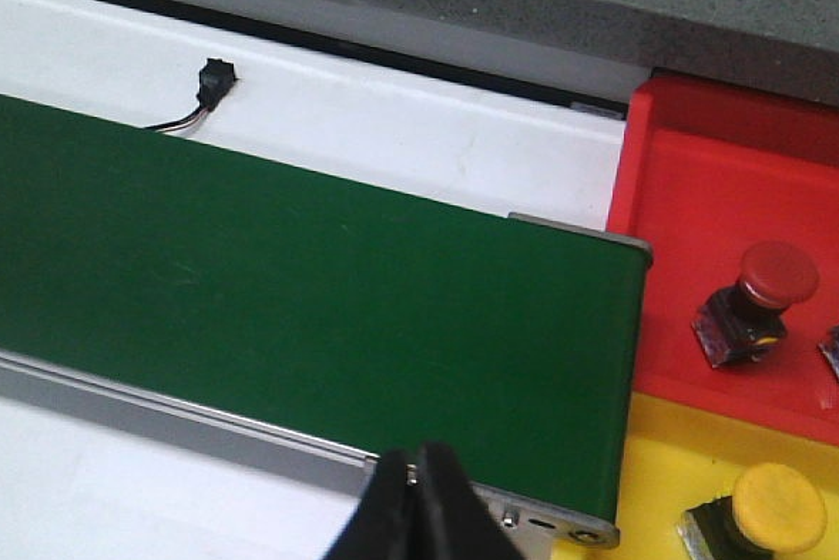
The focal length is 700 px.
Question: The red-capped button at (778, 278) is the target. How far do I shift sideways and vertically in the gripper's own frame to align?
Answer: right 0.180 meters, down 0.039 meters

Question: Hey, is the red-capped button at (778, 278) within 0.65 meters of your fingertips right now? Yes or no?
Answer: yes

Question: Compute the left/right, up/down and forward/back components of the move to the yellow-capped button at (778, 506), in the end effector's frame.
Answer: right 0.149 meters, down 0.110 meters, forward 0.152 meters

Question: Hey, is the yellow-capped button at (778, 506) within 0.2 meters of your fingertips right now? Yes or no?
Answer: no

